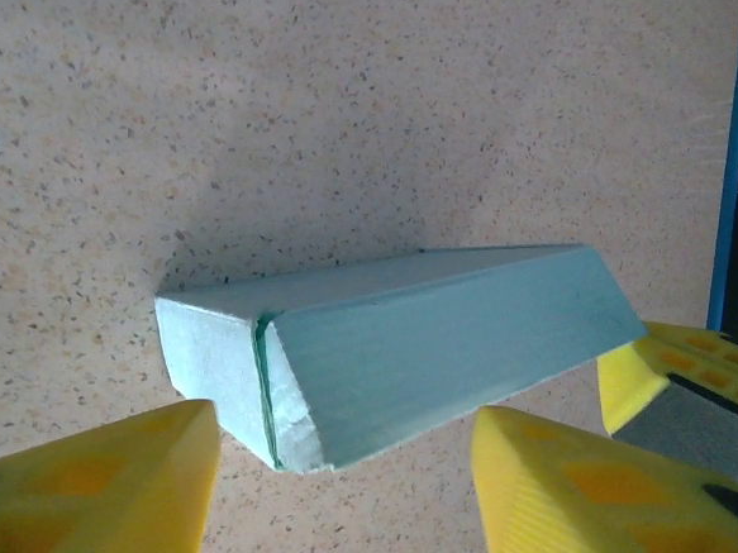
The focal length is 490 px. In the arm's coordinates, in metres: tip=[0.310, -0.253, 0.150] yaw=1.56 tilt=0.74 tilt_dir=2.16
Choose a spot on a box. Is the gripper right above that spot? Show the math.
Box: pixel (428, 351)
Going straight down, the gripper lands at: (263, 380)
Error right in the image ≈ 0.045 m
Error up in the image ≈ 0.002 m
Image right, in the arm's axes = (cos(yaw), sin(yaw)) = (cos(1.56), sin(1.56)) = (0.011, 1.000)
Image up, in the arm's axes = (-sin(yaw), cos(yaw)) = (-1.000, 0.011)
Move = error right × image right + error up × image up = 0.045 × (0.011, 1.000) + 0.002 × (-1.000, 0.011) = (-0.002, 0.045) m
New position = tip + move = (0.310, -0.253) + (-0.002, 0.045) = (0.308, -0.208) m
Distance to move = √((-0.002)² + 0.045²) = 0.045 m
Lined up (within 0.02 m)? 0.045 ≥ 0.02, so no
